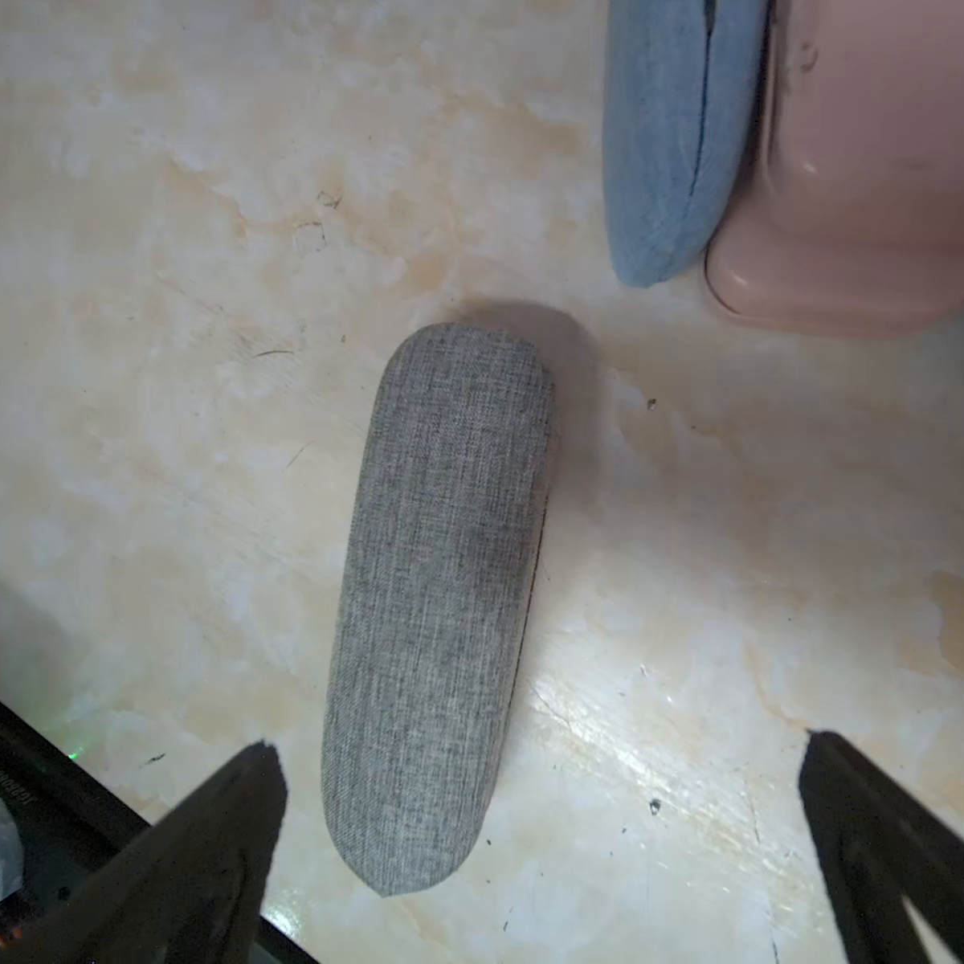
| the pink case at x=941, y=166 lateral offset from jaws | 8.3 centimetres to the right |
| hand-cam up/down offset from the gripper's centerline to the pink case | 9.0 centimetres up |
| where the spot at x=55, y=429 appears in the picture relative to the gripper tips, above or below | above |
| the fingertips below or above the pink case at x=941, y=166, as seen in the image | below |
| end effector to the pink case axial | 6.8 centimetres |
